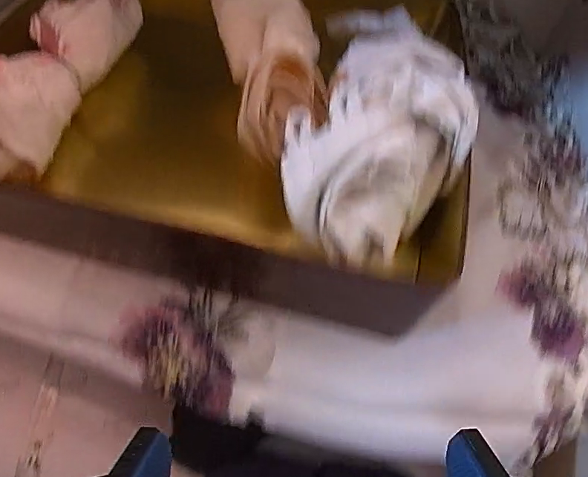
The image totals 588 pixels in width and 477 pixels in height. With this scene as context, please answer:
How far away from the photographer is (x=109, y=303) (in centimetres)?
19.3

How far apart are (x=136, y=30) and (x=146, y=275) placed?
19.1 centimetres

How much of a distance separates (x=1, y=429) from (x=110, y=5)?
29.9cm

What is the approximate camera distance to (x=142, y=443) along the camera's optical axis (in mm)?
93

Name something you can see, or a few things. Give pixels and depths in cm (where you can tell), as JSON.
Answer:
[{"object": "gold tray", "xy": [177, 134]}, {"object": "white garment", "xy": [376, 156], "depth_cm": 17.9}]

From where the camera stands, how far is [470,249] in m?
0.242

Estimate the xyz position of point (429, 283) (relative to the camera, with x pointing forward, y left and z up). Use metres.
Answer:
(0.160, -0.049, -0.016)

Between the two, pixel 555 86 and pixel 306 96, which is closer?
pixel 306 96

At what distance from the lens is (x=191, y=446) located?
243mm

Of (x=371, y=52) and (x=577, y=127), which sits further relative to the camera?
(x=577, y=127)

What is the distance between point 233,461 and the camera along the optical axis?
9.23 inches

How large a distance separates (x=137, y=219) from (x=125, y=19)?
0.191 metres

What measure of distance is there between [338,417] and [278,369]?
3.5 centimetres

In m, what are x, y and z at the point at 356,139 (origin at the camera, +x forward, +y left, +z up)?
(0.180, -0.025, 0.040)

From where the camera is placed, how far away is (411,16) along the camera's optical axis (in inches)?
13.42

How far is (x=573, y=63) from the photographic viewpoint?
339 mm

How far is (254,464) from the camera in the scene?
0.763ft
